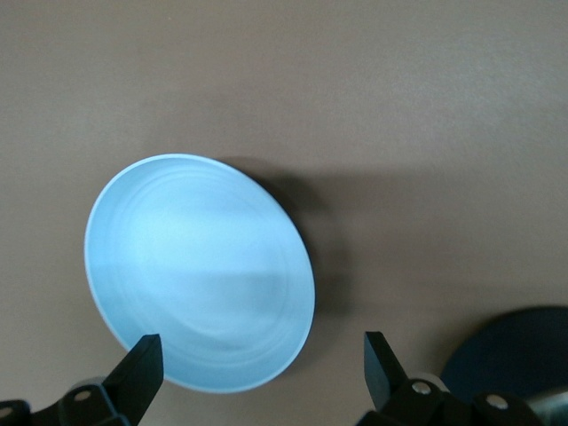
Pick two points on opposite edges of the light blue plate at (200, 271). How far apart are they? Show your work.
Real size ≈ 19.6 cm
Edges: (98, 197), (302, 347)
Size in the image = √((302 - 98)² + (347 - 197)²) = 253 px
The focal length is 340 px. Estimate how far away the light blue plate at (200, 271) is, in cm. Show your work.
Distance = focal length × real size / size in the image = 340 × 19.6 / 253 = 26.3 cm
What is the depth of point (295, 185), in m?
0.257
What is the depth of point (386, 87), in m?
0.226
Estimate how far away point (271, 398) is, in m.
0.293
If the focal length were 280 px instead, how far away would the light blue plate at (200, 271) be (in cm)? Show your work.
Distance = focal length × real size / size in the image = 280 × 19.6 / 253 = 21.7 cm
